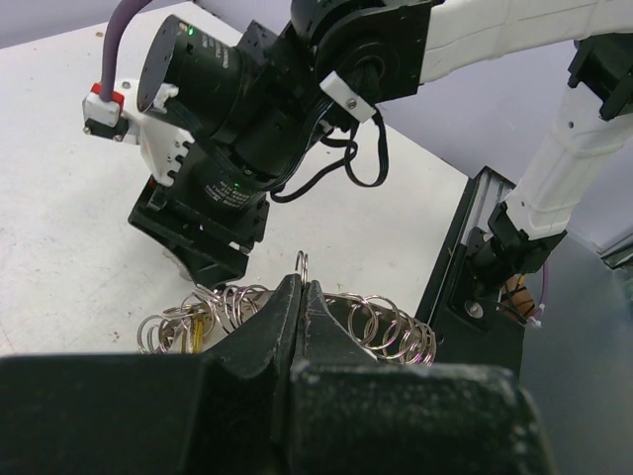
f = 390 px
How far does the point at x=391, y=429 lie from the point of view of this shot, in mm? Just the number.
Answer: 30
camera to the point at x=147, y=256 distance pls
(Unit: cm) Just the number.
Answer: 43.8
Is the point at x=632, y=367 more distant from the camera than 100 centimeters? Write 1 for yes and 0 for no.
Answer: 0
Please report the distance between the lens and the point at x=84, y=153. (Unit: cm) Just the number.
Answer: 49.1
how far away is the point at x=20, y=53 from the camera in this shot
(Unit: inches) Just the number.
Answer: 21.9
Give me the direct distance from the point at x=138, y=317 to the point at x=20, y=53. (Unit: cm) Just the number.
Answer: 45.6
